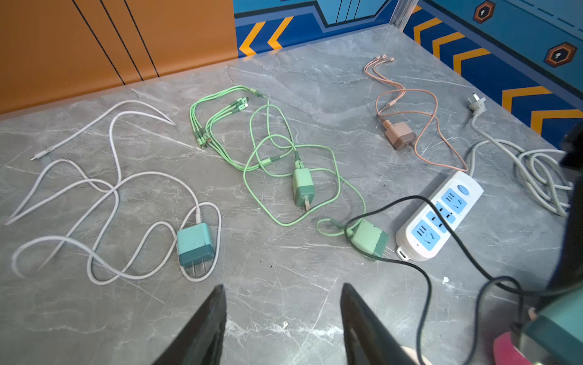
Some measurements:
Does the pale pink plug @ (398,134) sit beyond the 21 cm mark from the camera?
yes
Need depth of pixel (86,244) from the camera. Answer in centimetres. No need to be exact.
Somewhere near 29 cm.
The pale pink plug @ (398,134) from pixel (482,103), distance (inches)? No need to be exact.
Around 11 in, point to point.
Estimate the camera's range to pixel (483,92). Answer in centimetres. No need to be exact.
60 cm.
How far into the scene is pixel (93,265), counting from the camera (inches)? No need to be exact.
Roughly 11 in.
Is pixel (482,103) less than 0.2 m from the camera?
no
